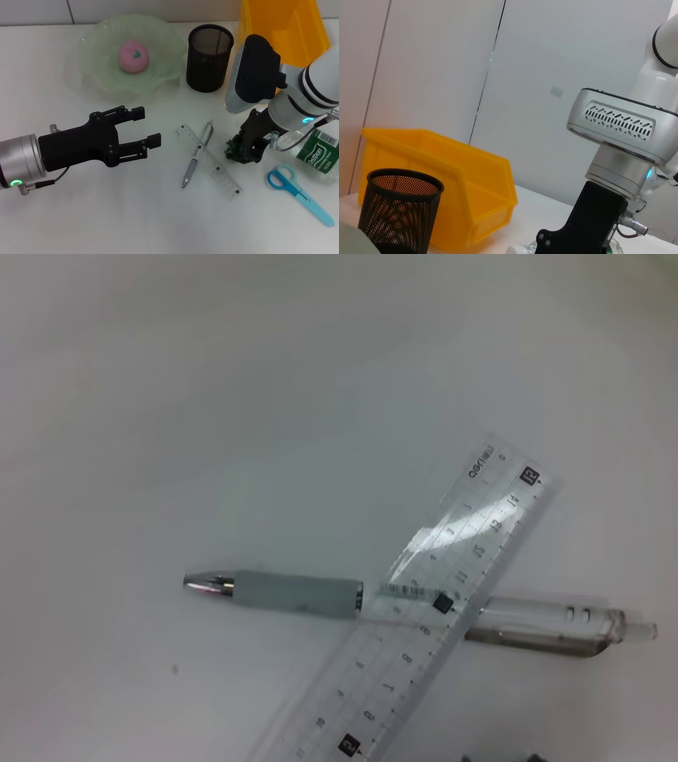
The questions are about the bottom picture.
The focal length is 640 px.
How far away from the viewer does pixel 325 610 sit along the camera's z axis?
200 millimetres

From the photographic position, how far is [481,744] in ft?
0.65

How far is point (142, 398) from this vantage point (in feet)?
0.75

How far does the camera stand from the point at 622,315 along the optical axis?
0.25 meters

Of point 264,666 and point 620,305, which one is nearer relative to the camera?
point 264,666

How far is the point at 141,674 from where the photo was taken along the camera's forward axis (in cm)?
19.9

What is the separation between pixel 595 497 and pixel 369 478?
0.259 feet

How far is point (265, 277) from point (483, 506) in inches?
4.72

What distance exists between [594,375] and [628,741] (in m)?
0.13

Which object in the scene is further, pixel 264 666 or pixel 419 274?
pixel 419 274

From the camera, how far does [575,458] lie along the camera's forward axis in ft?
0.75

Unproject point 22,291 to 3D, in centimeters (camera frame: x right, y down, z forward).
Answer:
(-11.9, -8.1, 23.8)

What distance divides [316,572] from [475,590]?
0.170 feet

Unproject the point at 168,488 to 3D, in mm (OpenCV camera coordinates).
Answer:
(-60, -7, 218)

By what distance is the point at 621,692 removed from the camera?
0.672 ft

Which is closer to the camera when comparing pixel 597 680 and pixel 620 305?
pixel 597 680

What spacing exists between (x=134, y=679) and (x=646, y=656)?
162 millimetres

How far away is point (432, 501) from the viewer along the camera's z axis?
0.22 m

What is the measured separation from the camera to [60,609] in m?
0.20

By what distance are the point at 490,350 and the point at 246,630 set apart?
0.443ft

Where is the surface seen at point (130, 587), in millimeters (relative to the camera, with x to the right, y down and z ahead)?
(-69, 25, 207)
